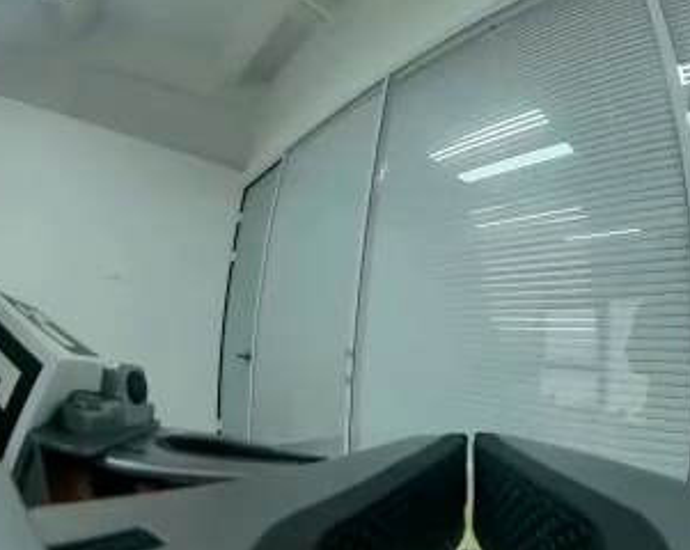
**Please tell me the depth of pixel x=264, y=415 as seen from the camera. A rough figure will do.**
200 cm.

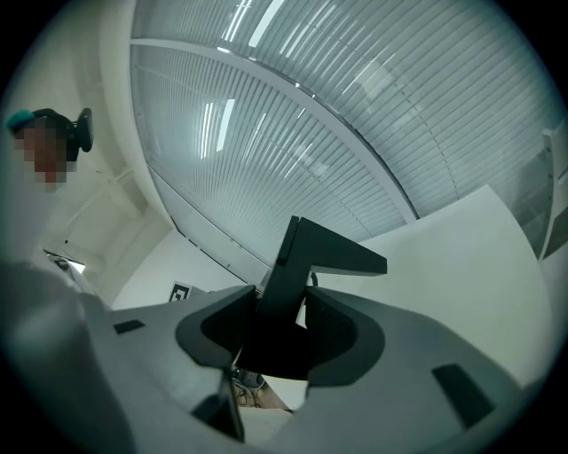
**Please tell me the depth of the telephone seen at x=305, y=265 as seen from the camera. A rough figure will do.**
9 cm.

